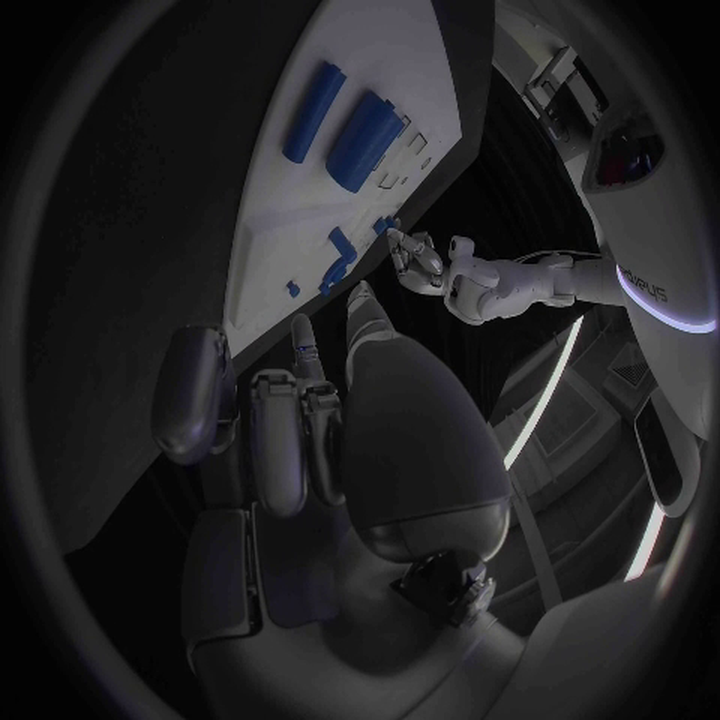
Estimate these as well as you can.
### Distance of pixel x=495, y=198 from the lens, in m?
Estimated at 0.907 m.

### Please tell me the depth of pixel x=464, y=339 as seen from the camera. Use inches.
Pixel x=464, y=339 sits about 44.2 in away.

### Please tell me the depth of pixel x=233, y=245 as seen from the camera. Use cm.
13.5 cm from the camera.

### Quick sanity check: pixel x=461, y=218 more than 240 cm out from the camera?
No.

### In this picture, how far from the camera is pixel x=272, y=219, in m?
Close to 0.137 m.

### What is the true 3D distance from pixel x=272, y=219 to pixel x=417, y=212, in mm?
Approximately 579 mm.

